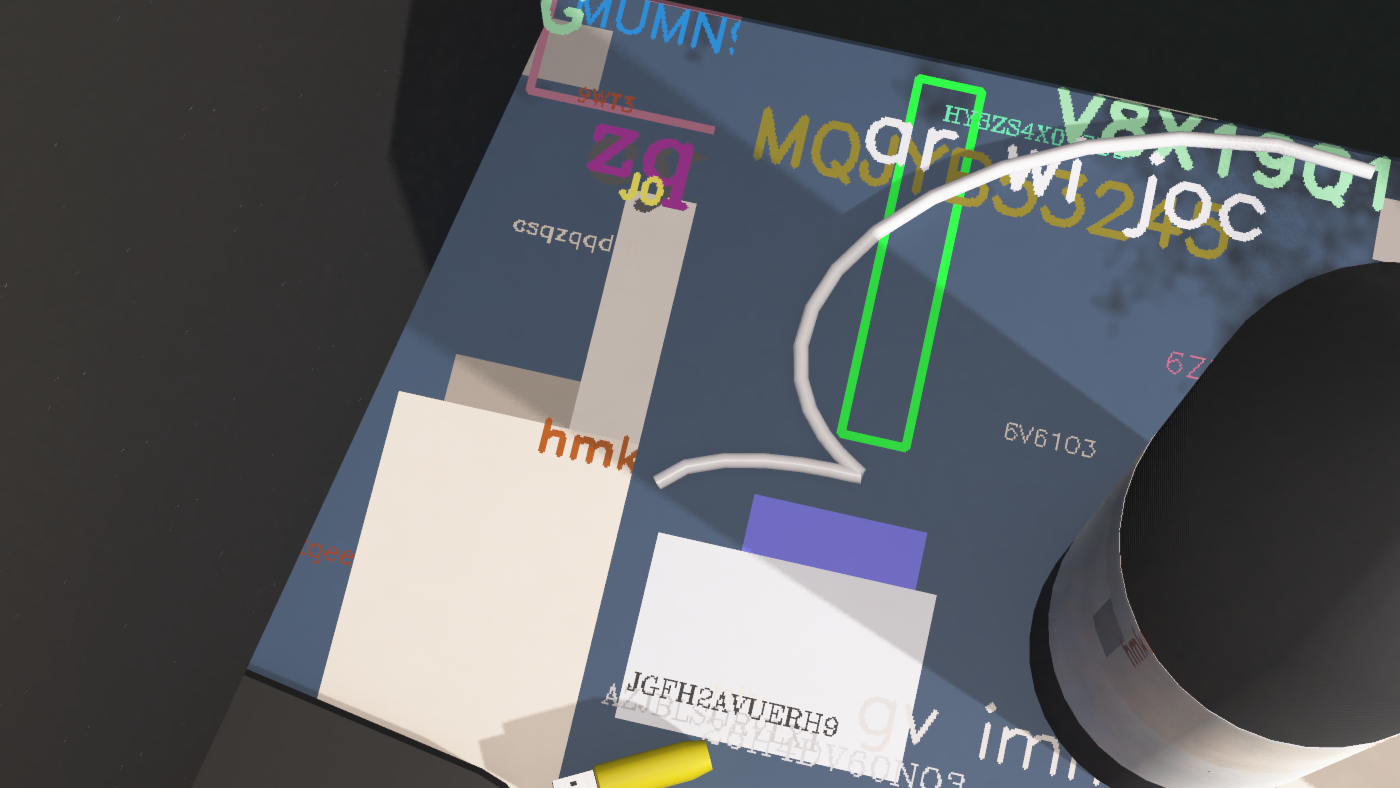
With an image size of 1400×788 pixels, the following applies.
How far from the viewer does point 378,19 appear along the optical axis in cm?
51.9

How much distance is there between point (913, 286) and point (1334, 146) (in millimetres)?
134

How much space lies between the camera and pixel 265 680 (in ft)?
2.326

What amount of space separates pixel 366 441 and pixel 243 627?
0.425 feet

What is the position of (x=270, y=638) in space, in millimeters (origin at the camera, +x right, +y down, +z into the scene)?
(-122, 69, 721)

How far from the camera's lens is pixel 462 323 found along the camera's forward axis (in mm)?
744

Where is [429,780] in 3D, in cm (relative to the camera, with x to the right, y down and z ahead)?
(-7.5, 10.7, 70.1)

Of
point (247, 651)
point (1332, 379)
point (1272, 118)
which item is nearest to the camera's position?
point (1332, 379)

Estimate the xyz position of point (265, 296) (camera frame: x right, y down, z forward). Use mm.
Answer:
(-89, -20, 518)

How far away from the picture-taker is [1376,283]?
489 mm

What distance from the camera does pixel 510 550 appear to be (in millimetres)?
728

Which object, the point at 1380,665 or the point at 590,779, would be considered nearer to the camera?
the point at 1380,665

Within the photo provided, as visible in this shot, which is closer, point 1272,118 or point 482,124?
point 482,124

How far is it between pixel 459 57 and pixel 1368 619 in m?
0.252

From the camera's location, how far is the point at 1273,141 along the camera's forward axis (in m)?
0.755

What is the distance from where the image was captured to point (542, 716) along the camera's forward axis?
71.6 centimetres

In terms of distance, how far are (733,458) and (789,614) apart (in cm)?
4.7

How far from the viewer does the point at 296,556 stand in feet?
2.096

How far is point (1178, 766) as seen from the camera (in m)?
0.635

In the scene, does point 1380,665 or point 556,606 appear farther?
point 556,606

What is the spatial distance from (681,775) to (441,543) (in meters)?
0.097

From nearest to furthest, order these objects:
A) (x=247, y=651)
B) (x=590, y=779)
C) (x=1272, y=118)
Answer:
(x=247, y=651), (x=590, y=779), (x=1272, y=118)
